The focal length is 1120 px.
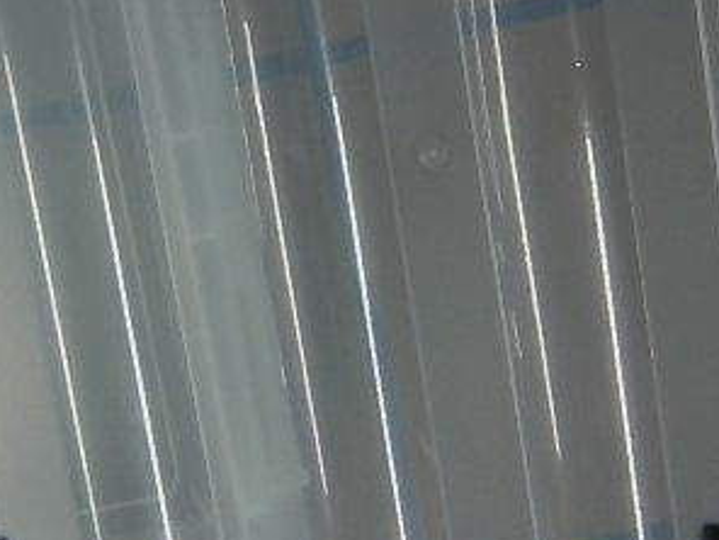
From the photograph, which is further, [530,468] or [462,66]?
[530,468]

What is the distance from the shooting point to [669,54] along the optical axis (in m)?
0.481

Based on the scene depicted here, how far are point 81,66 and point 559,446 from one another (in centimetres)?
26.5

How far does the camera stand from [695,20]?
1.571 feet

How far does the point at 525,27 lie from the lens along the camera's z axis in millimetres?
471

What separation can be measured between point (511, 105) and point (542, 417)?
0.452 feet

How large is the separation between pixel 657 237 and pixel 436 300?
0.099 m

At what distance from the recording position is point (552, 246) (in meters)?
0.493

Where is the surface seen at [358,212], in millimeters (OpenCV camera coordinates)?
(-1, -24, 480)

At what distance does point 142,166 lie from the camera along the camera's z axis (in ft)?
1.520

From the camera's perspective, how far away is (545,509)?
0.519 meters

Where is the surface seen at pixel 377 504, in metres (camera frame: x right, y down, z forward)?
(0.007, 0.102, 0.510)

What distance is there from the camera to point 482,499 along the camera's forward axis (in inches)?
20.27

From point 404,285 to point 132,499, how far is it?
15.0 centimetres

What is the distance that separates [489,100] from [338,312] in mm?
111

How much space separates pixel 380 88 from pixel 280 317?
107 millimetres

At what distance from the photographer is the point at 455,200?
484 millimetres

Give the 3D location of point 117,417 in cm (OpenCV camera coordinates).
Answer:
(-10.4, 6.3, 48.5)

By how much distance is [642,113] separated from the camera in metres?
0.485
